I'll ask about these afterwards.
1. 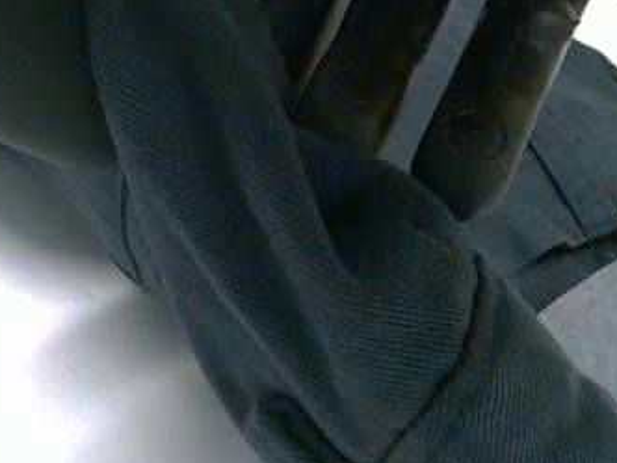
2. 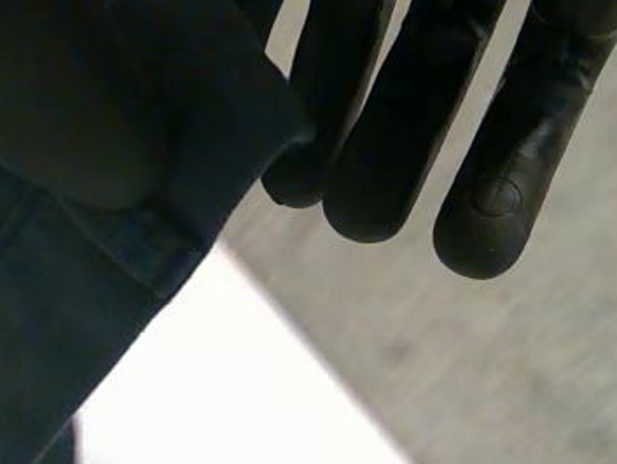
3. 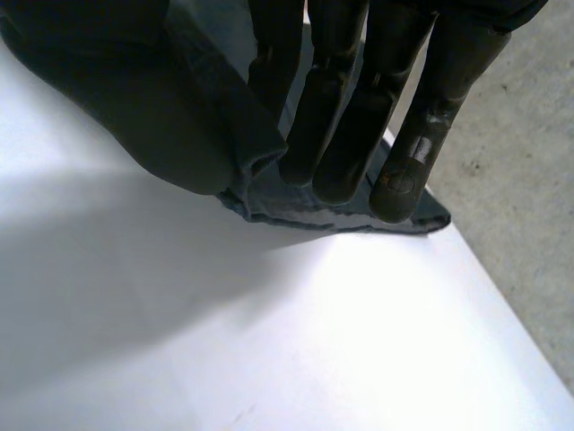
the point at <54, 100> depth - 16.1 cm
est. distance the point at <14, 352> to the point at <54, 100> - 11.2 cm
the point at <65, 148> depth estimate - 15.0 cm
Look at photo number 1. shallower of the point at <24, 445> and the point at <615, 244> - the point at <24, 445>
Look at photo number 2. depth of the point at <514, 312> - 68.4 cm
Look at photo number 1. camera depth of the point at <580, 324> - 26.0 cm
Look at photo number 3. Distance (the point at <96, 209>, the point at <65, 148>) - 3.1 cm
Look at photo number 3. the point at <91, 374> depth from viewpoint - 11.4 cm
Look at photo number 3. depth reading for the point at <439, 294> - 35.4 cm
